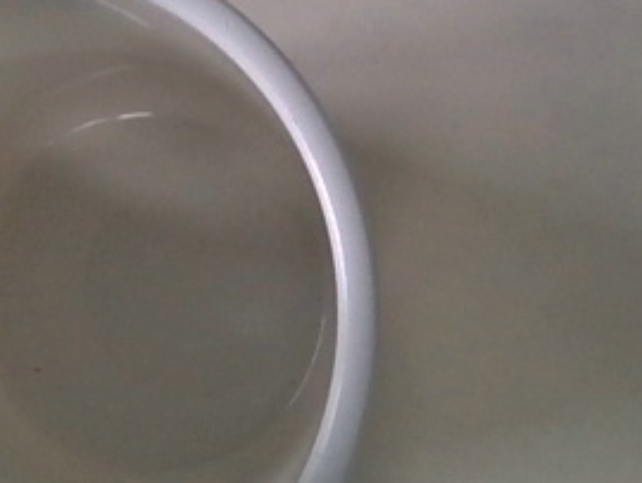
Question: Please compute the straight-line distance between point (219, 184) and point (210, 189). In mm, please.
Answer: 2 millimeters.

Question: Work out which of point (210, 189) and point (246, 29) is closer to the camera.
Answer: Point (246, 29).

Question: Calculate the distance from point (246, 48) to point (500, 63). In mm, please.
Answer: 100 millimeters.

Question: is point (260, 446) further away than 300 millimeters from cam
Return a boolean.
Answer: False

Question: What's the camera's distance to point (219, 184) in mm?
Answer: 197 millimeters.

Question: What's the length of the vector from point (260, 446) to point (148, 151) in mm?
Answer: 65 millimeters.

